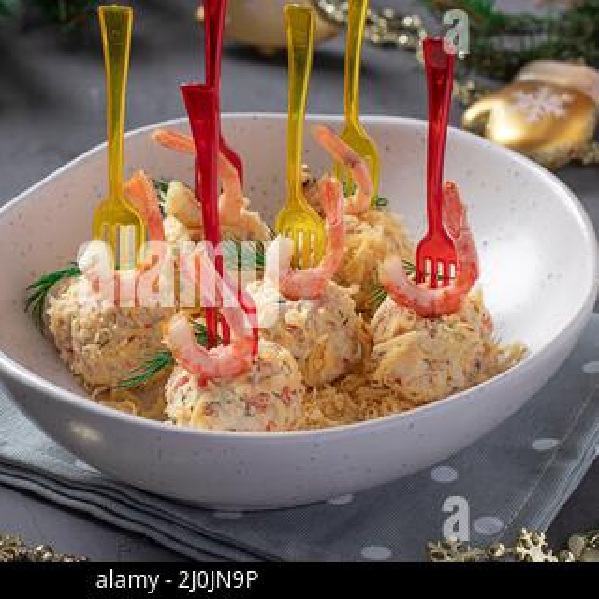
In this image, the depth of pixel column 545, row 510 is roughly 69.3 centimeters.
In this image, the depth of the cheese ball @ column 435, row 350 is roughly 68.6 centimeters.
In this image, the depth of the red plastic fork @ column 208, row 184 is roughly 66.7 centimeters.
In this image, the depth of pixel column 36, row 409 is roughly 67.4 centimeters.
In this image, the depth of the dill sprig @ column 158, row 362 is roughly 70.8 centimeters.
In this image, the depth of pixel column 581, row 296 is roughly 70.9 centimeters.
